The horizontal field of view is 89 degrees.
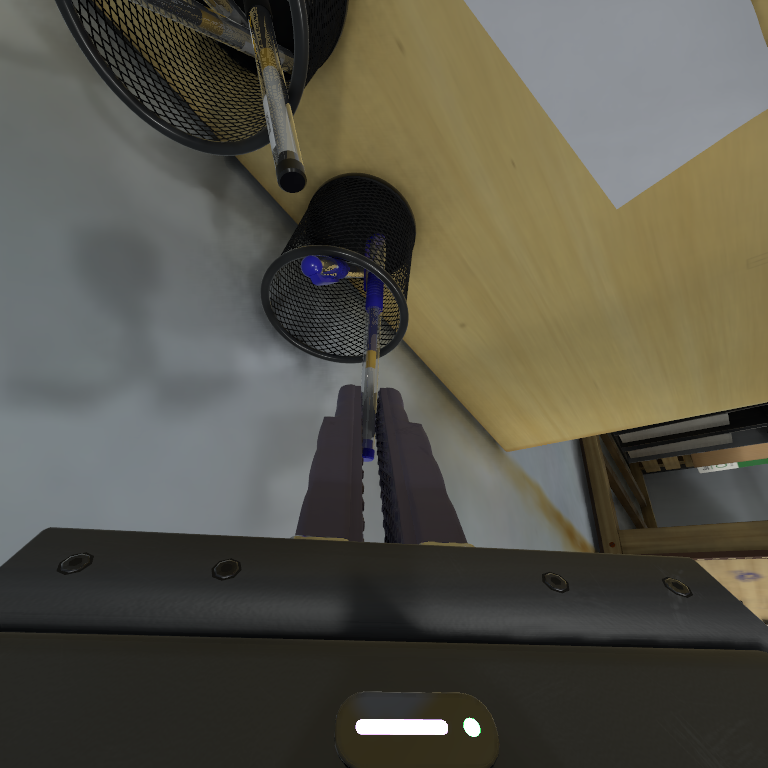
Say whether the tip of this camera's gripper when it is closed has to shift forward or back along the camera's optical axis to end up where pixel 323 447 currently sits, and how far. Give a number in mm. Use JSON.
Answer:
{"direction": "back", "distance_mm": 74}

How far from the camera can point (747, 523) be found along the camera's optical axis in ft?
2.235

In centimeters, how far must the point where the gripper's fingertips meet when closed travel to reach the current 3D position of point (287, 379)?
7.4

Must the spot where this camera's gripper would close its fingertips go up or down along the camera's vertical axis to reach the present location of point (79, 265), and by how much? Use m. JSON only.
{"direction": "up", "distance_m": 0.066}

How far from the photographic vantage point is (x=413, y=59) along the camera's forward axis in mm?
208

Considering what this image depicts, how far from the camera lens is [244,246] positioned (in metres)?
0.257

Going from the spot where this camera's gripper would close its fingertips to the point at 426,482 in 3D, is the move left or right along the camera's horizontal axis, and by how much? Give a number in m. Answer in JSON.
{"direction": "right", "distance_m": 0.021}

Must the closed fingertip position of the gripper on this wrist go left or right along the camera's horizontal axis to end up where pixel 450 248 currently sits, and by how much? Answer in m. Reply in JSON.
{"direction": "right", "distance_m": 0.059}

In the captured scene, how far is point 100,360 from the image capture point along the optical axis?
0.557ft

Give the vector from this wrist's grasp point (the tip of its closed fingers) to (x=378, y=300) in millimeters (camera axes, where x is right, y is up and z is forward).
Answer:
(5, 63, 27)

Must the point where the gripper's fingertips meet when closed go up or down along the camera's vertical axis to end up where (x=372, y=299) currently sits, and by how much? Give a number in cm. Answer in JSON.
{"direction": "up", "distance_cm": 6.3}

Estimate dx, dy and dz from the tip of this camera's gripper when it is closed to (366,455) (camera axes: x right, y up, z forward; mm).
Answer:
(0, -24, -12)

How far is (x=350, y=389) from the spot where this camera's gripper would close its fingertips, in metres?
0.019

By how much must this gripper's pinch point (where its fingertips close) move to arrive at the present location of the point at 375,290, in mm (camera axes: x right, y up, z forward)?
(3, 70, 29)

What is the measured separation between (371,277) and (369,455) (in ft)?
0.368

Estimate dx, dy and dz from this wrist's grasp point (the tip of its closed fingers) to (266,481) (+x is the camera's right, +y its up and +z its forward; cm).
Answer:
(-5.8, -4.3, 1.2)

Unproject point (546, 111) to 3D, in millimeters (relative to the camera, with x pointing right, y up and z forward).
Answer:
(91, 153, 218)

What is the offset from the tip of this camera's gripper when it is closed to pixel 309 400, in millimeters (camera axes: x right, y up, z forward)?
(-43, 1, 57)
